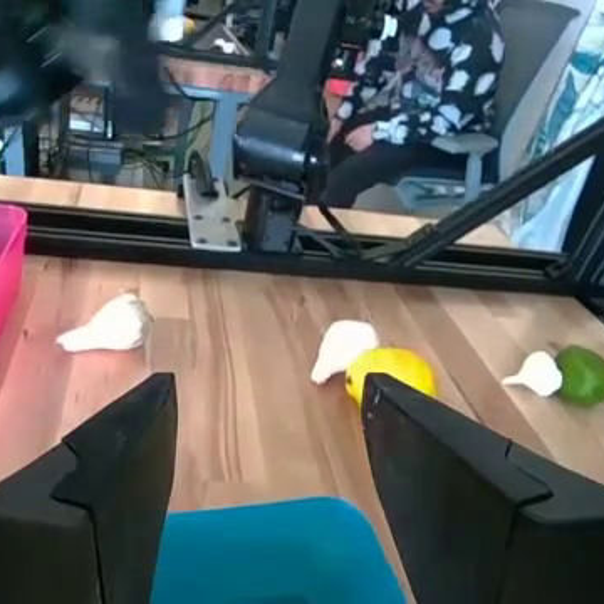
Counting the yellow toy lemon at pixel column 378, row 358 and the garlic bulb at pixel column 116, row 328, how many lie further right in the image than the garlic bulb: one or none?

one

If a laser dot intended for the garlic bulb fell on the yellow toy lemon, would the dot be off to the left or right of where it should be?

right

